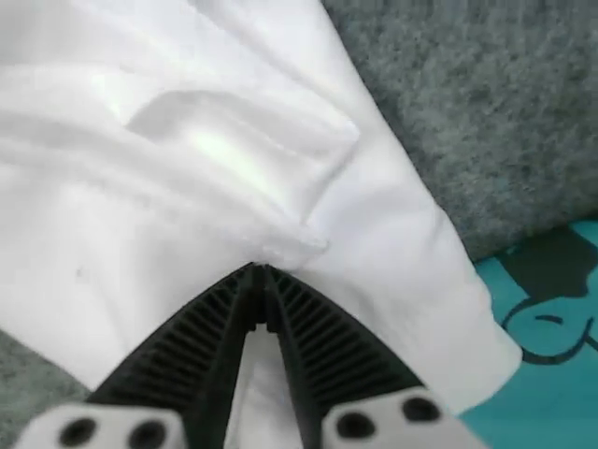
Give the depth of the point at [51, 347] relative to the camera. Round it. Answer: It's about 13 cm away.
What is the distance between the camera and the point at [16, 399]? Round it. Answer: I'd say 15 cm.
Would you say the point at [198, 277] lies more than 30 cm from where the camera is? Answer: No.
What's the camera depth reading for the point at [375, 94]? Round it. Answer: That's 11 cm.
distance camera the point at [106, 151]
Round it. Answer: Roughly 11 cm.
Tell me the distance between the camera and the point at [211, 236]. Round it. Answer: Roughly 12 cm.
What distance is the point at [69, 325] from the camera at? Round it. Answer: Roughly 13 cm from the viewpoint.
